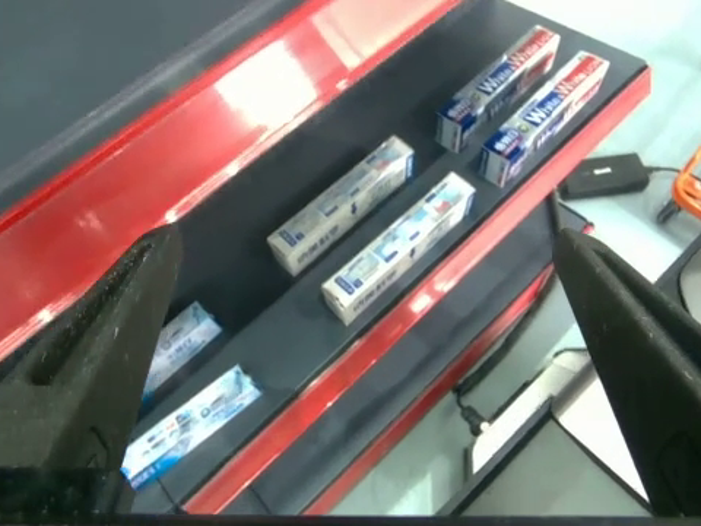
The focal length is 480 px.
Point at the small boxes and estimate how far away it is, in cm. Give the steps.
Location: (402, 244)
Endpoints: (332, 308), (469, 183)
Apparent span = √((469 − 332)² + (308 − 183)²) = 185 px
True span ≈ 23.4 cm
Depth = focal length × true span ÷ apparent span = 480 × 23.4 ÷ 185 = 60.7 cm
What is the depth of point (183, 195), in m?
0.201
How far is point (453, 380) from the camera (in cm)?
99.7
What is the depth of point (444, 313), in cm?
98.4
